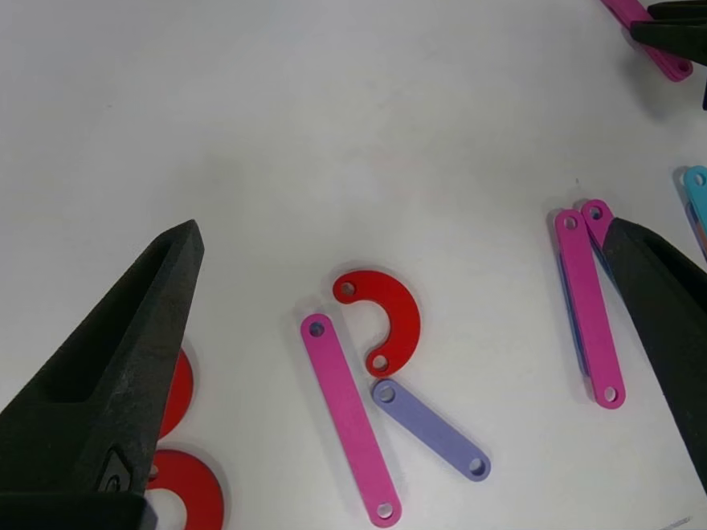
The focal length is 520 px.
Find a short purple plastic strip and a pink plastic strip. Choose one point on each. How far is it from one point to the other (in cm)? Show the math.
Short purple plastic strip: pixel (423, 423), depth: about 31.8 cm
Pink plastic strip: pixel (327, 356), depth: about 31.2 cm
Gap across the image: about 7.2 cm
Depth gap = 31.8 - 31.2 = 0.6 cm
Straight-line distance = sqrt(gap across the image^2 + depth gap^2) = sqrt(7.2^2 + 0.6^2) = 7.2 cm
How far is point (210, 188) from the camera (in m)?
0.33
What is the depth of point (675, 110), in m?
0.38
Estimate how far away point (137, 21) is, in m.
0.35
